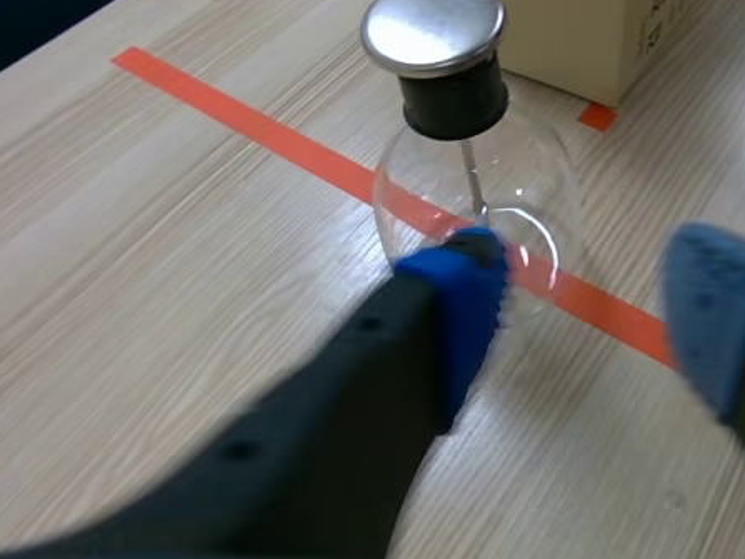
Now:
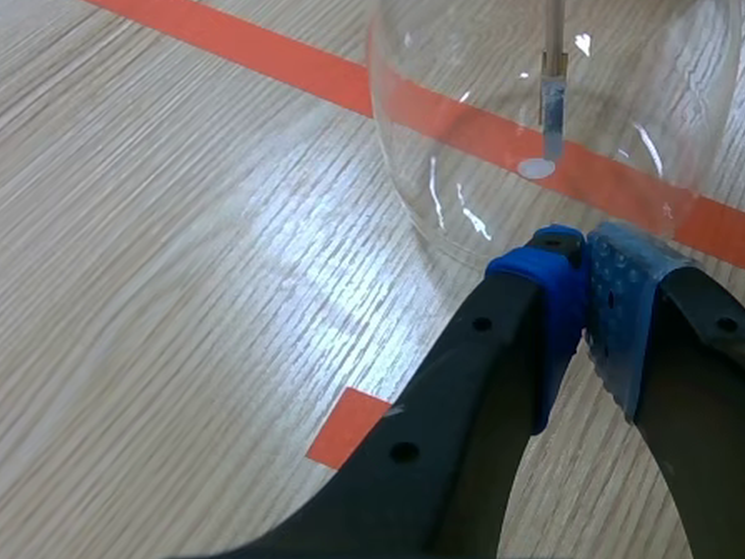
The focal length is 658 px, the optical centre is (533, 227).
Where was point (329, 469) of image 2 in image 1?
hidden
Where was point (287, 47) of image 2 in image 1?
[346, 164]
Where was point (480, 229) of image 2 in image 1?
hidden
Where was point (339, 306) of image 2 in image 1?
hidden
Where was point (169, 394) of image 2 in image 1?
[261, 375]
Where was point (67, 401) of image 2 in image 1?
[209, 373]
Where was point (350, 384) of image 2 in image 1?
hidden
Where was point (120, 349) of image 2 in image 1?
[237, 347]
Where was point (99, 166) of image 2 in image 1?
[231, 237]
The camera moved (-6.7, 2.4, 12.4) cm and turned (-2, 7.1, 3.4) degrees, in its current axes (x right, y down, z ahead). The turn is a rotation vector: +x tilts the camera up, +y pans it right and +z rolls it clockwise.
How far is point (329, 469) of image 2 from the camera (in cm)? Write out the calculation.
Same point in image 1: hidden, so can't triangulate
Estimated depth ≈ 15.9 cm
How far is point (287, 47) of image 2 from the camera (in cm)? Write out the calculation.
Same point in image 1: (346, 164)
Lens distortion: small
Without the rotation = (346, 164) rotated by (2, -7.1, -3.4) degrees = (249, 152)
Shift in y = 152 - 47 = 105 px
Pixels from centre = 152 - 227 = -75 px
Depth = (focal length · move down - pixels from centre · move ahead) / shift = (658 · 2.4 - (-75) · 12.4) / 105 = (1579.2 - (-930)) / 105 = 2509.2 / 105 = 23.9 cm
